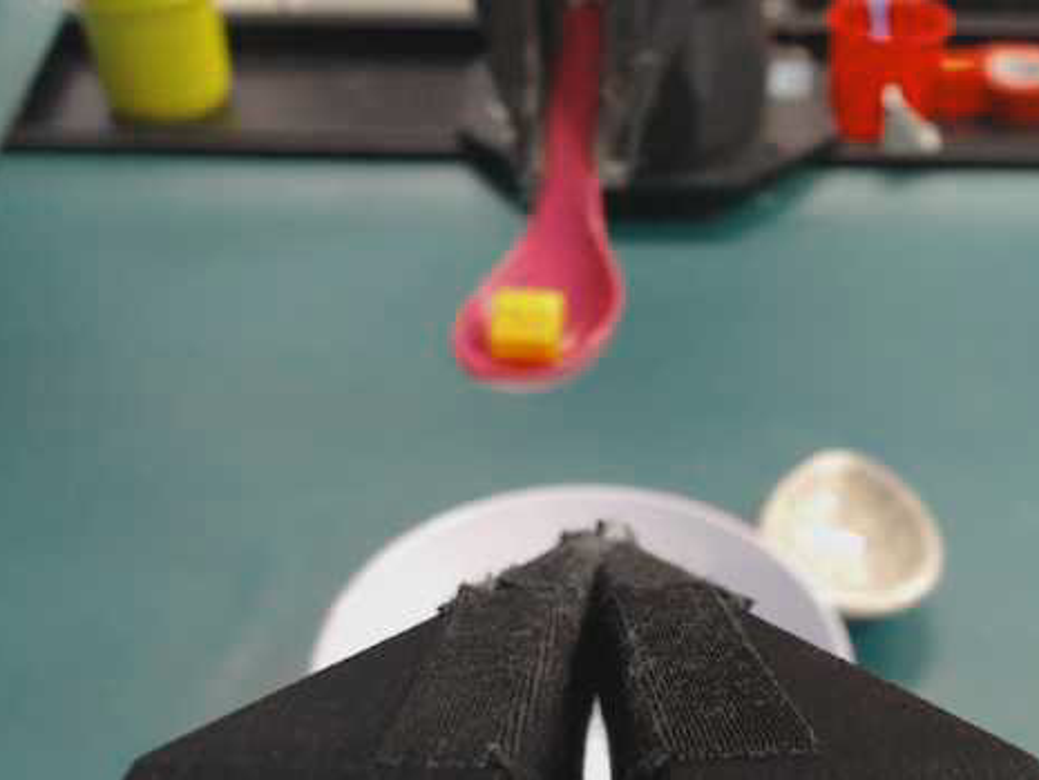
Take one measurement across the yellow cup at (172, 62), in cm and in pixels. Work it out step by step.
Actual size ~ 7.5 cm
Endpoints: (97, 62), (231, 62)
Size in pixels = 231 - 97 = 134 px
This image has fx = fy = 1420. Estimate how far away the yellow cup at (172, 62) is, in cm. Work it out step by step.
Depth = focal length * actual size / size in pixels = 1420 * 7.5 / 134 = 79.5 cm
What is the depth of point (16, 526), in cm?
54.2
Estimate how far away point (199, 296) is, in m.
0.668
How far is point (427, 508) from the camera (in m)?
0.551
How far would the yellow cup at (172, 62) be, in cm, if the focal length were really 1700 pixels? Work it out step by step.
Depth = focal length * actual size / size in pixels = 1700 * 7.5 / 134 = 95.1 cm
